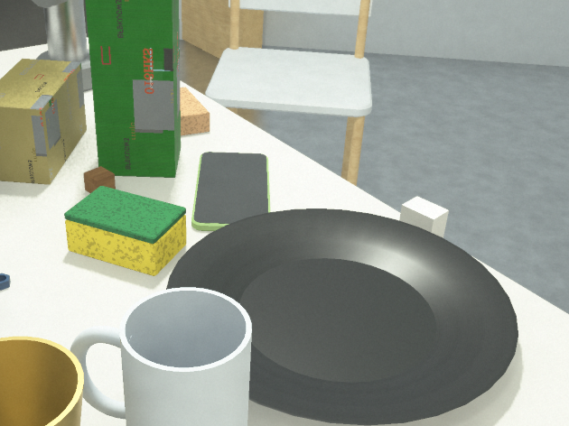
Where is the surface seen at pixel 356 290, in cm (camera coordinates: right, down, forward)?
(5.8, 6.2, 60.3)

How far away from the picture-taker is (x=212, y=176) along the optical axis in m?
0.748

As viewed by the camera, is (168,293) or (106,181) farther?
(106,181)

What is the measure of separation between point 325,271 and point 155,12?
0.278 meters

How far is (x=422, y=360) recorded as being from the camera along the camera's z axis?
53.5cm

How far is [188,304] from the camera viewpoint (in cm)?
43.9

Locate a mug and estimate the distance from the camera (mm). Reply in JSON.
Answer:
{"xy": [180, 403], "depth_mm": 386}

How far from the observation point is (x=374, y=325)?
566 mm

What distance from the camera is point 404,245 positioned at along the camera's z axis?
647 mm

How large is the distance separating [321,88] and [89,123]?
123.9cm

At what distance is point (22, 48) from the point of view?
1.072 m

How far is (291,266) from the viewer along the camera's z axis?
2.055ft

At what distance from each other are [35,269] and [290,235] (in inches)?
8.51

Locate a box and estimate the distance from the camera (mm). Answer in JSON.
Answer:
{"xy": [135, 62], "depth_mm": 694}

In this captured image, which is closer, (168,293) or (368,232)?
(168,293)

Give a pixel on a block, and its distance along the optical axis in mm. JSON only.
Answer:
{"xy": [98, 179], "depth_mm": 704}

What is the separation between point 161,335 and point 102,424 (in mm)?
78

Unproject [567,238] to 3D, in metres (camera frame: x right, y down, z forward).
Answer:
(0.865, 0.079, 2.327)

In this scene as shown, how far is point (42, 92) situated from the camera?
72.4cm
